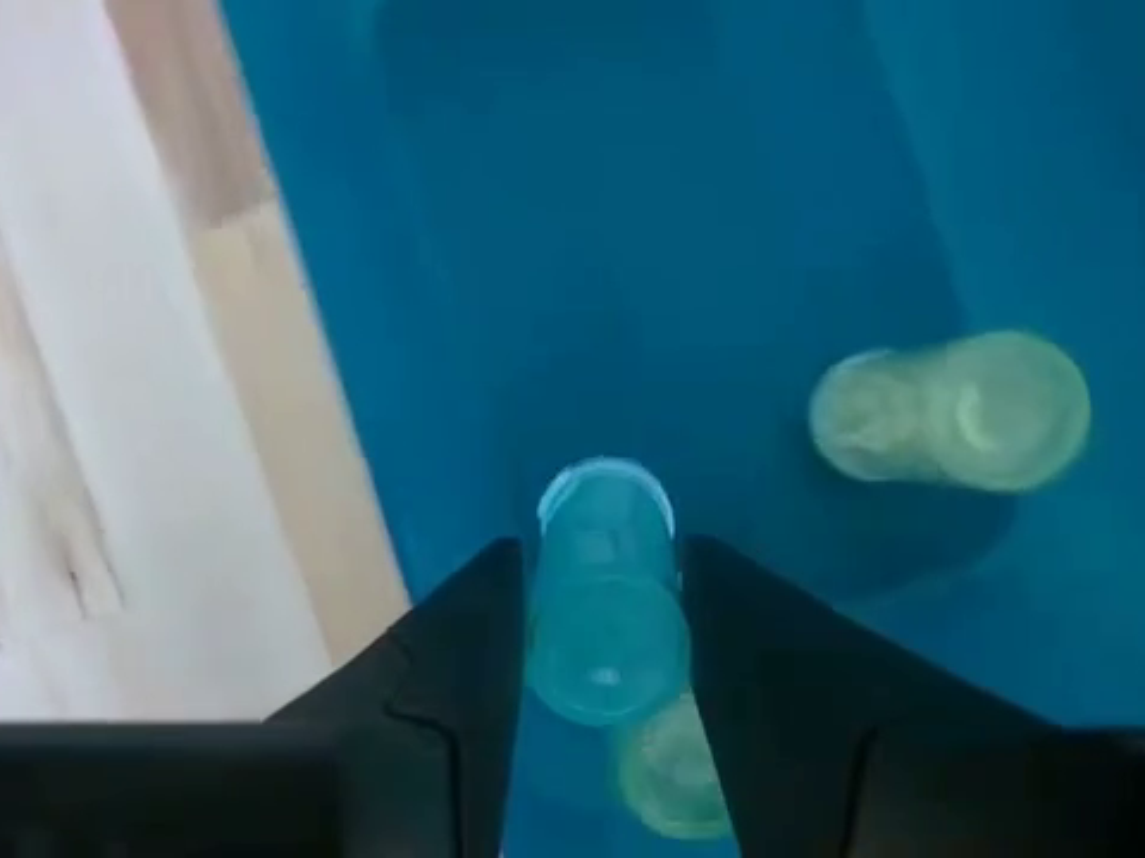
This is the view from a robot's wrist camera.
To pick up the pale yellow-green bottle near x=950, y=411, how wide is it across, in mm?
21 millimeters

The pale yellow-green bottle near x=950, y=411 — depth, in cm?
11.1 centimeters

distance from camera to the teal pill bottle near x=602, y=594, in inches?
3.7 inches

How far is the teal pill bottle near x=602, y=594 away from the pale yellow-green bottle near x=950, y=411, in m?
0.059 meters

